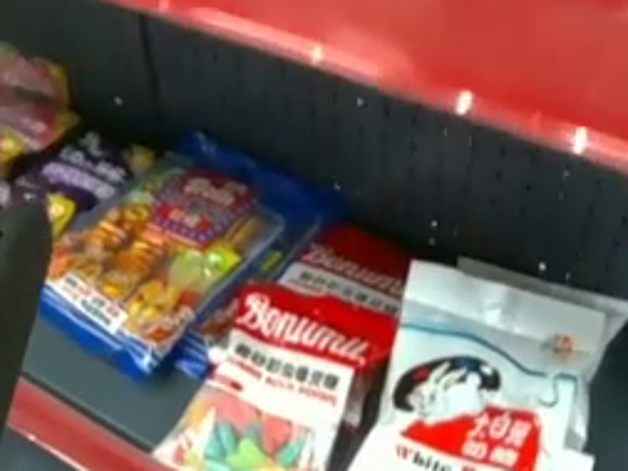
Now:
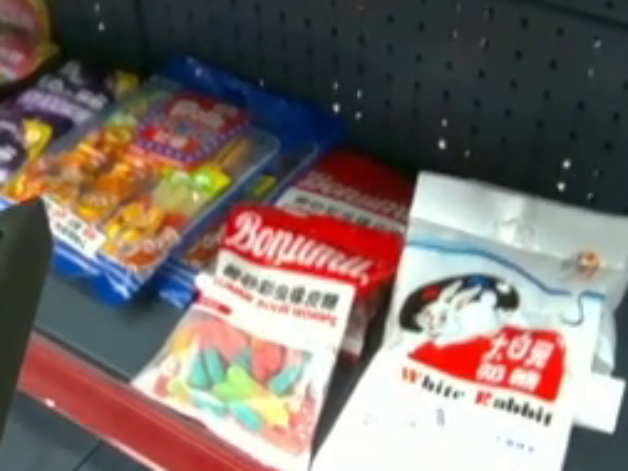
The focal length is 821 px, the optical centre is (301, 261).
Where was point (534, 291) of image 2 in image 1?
[515, 372]
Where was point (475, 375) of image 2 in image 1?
[460, 451]
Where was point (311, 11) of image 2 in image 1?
[314, 101]
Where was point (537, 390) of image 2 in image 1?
[515, 466]
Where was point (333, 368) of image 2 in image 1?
[334, 442]
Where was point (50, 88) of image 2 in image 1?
[72, 159]
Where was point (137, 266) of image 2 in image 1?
[156, 342]
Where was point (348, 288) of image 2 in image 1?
[347, 370]
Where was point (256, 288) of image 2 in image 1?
[265, 366]
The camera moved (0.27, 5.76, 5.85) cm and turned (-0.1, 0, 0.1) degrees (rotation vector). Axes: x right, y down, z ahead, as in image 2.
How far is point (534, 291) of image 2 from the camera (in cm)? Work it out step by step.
In image 1: (515, 372)
Lens distortion: small
With the camera's turn undone = (515, 372) rotated by (0.1, 0, -0.1) degrees = (515, 370)
Shift in y = 370 - 291 = 79 px
Pixels from centre = 370 - 261 = 109 px
Depth = (focal length × move down - pixels from centre × move ahead) / shift = (821 × 5.76 - 109 × 5.85) / 79 = (4728.96 - 637.65) / 79 = 4091.31 / 79 = 51.8 cm
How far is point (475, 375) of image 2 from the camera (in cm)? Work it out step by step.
In image 1: (460, 451)
Lens distortion: small
With the camera's turn undone = (460, 451) rotated by (0.1, 0, -0.1) degrees = (460, 449)
Shift in y = 449 - 375 = 74 px
Pixels from centre = 449 - 261 = 188 px
Depth = (focal length × move down - pixels from centre × move ahead) / shift = (821 × 5.76 - 188 × 5.85) / 74 = (4728.96 - 1099.8) / 74 = 3629.16 / 74 = 49.0 cm
